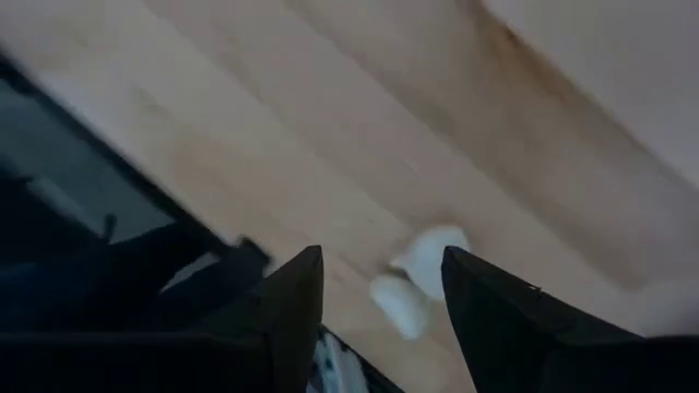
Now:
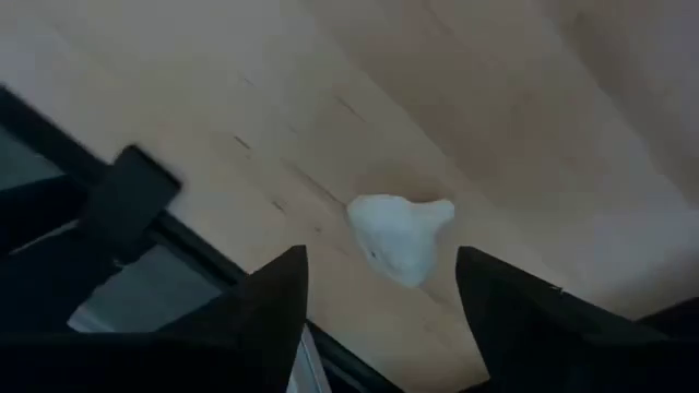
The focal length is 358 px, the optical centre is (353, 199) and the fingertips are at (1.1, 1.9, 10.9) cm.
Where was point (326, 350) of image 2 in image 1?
[372, 378]
